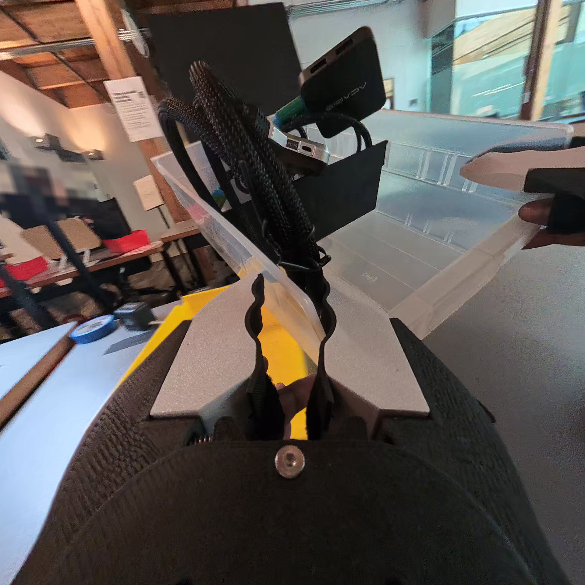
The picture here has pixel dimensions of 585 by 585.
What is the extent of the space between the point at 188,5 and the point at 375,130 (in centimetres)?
573.2

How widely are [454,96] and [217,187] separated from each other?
238.17 inches

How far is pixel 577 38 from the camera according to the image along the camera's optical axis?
406.8cm

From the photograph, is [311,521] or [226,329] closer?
[311,521]

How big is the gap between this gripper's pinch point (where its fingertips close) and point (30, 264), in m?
2.368

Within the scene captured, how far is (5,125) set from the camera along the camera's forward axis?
331.1 cm

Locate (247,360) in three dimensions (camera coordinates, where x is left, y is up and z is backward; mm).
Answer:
(14, -21, -76)

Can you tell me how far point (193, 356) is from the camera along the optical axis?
7.8 cm

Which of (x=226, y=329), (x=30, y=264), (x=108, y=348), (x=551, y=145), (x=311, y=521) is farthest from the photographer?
(x=30, y=264)

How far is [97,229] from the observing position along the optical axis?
2030 millimetres

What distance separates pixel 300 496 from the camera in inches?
1.76

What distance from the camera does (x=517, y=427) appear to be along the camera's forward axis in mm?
246

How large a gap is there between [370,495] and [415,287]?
21.4 cm

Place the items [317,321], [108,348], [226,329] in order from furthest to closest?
1. [108,348]
2. [317,321]
3. [226,329]

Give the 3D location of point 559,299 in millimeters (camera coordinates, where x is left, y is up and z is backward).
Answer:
(-429, -12, -394)

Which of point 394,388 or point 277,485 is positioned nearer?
point 277,485

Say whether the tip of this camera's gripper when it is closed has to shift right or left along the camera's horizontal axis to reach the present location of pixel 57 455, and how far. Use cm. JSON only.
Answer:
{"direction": "left", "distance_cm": 32.1}

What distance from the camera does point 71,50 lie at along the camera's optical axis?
12.628 ft

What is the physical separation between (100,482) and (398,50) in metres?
6.324

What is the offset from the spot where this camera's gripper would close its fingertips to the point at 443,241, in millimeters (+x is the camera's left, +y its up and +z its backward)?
(-156, 43, -110)

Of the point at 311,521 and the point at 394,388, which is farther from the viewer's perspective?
the point at 394,388

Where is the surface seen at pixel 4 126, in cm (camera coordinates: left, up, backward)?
(387.3, 223.0, -329.9)

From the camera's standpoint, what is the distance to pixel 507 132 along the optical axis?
0.179 m

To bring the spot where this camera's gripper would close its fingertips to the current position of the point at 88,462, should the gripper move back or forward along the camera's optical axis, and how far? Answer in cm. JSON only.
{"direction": "back", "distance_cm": 9.1}

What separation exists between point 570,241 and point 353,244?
0.563 feet

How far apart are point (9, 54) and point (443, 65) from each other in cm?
635.0

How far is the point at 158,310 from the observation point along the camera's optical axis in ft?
2.287
